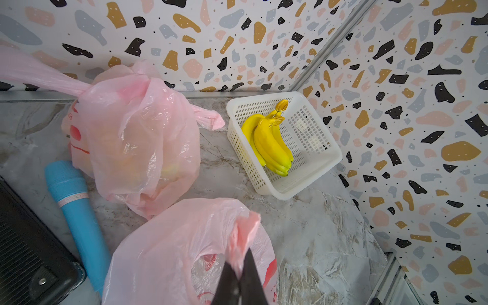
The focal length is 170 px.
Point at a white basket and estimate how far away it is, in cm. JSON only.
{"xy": [312, 145], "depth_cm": 60.7}
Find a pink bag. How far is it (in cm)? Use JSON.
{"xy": [129, 123], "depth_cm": 23.0}
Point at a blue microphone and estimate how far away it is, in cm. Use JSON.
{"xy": [66, 183], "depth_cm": 26.8}
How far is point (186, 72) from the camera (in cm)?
47.8
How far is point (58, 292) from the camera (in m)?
0.206
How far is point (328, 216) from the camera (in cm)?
55.7
